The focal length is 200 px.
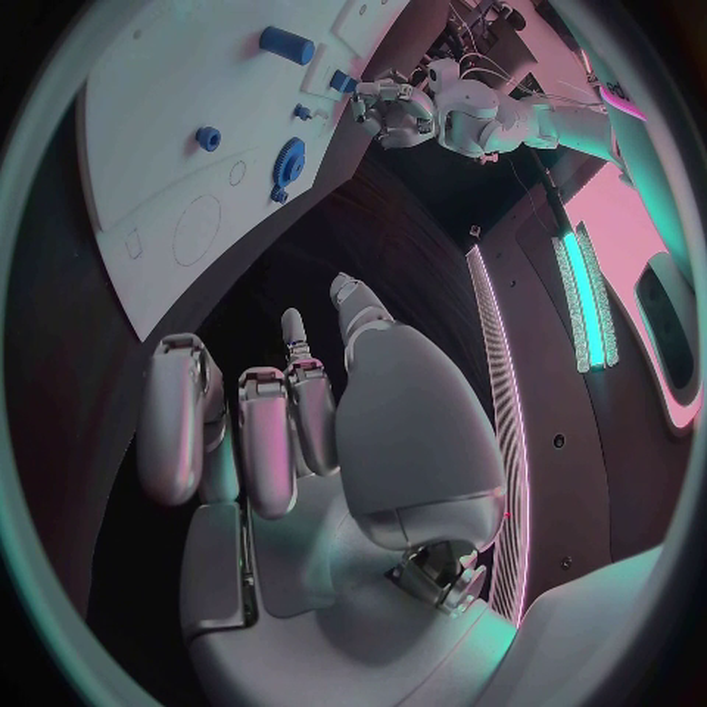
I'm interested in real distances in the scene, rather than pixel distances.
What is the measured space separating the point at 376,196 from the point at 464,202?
7.838ft

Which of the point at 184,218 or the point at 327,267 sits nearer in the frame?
the point at 184,218

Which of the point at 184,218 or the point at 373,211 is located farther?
the point at 373,211

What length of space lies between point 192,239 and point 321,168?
1.128 ft

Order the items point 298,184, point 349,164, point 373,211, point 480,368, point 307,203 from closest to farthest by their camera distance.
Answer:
1. point 298,184
2. point 307,203
3. point 349,164
4. point 373,211
5. point 480,368

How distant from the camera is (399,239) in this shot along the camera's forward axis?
187.1 centimetres

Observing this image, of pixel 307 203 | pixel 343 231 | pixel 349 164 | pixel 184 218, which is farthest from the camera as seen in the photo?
pixel 343 231

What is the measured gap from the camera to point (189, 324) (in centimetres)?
21.5

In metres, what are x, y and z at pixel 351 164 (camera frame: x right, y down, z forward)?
(0.012, -0.510, 0.555)

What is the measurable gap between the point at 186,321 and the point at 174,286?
0.072 metres

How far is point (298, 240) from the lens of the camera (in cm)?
108.4

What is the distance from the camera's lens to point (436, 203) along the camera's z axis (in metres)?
3.073

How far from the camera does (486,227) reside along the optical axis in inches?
127.36

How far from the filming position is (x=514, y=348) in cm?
201.4

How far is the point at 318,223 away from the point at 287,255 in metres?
0.390

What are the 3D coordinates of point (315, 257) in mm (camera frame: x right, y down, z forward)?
(-190, -460, 1125)

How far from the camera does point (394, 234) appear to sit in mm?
1824

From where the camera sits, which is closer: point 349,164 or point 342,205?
point 349,164

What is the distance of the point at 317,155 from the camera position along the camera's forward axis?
30.5 cm

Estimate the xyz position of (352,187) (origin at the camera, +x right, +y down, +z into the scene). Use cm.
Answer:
(4.9, -130.1, 169.5)

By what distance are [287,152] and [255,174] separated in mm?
53

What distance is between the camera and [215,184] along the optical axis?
134mm

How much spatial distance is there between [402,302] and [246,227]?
55.55 inches
